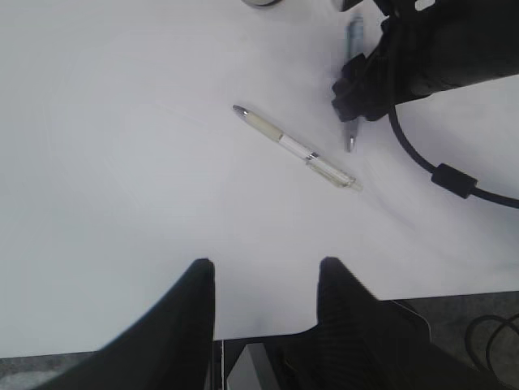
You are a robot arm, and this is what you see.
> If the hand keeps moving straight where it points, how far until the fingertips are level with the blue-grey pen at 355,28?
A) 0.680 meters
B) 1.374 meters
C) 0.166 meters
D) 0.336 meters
D
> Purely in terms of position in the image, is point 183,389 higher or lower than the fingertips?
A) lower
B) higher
A
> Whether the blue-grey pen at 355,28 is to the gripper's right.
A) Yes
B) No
A
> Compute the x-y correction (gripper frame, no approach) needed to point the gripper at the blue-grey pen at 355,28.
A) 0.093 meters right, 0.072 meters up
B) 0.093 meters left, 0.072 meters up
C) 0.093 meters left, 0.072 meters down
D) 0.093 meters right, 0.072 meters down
A
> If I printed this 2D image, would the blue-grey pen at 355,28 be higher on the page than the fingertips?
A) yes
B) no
A
